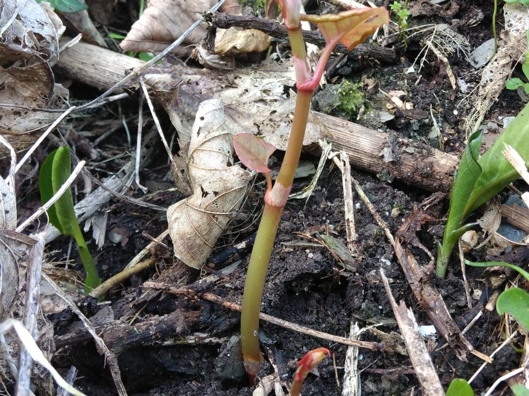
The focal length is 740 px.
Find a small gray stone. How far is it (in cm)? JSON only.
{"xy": [231, 361], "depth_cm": 23.7}
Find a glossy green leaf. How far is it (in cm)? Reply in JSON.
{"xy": [65, 208], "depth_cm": 26.3}
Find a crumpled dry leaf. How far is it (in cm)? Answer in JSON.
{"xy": [207, 187], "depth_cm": 26.1}
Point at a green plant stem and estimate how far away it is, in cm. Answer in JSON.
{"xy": [269, 238], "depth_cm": 20.6}
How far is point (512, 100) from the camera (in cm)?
27.7
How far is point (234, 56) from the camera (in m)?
0.302
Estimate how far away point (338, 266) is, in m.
0.247
